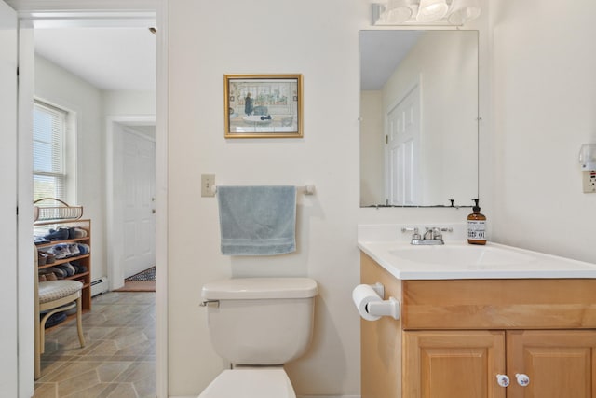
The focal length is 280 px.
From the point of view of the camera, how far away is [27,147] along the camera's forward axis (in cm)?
148

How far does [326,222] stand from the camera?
1423mm

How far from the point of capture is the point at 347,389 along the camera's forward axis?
141 centimetres

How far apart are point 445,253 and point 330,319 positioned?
647mm

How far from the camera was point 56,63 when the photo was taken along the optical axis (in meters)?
2.66

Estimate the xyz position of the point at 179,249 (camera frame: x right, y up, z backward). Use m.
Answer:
(-0.61, -0.26, -1.41)

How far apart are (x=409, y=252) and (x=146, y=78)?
10.3ft

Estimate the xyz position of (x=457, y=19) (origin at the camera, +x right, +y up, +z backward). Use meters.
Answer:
(0.78, 0.88, -1.35)

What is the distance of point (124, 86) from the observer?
3129mm

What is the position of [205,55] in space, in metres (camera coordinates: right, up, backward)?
(-0.47, 0.73, -1.41)

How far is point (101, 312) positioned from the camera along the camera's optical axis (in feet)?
8.54

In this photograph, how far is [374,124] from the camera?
4.66 feet

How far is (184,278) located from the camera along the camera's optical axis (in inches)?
55.5

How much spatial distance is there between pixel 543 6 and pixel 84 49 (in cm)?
318

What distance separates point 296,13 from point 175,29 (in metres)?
0.62

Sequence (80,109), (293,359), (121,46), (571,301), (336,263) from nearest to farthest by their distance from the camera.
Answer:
1. (571,301)
2. (293,359)
3. (336,263)
4. (121,46)
5. (80,109)

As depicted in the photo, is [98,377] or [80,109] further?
[80,109]

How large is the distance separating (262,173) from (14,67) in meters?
1.39

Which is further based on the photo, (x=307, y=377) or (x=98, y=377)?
(x=98, y=377)

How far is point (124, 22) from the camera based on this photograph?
1.46m

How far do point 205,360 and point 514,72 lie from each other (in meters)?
2.02

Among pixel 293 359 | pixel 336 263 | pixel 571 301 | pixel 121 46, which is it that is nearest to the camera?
pixel 571 301

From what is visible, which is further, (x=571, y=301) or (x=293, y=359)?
(x=293, y=359)
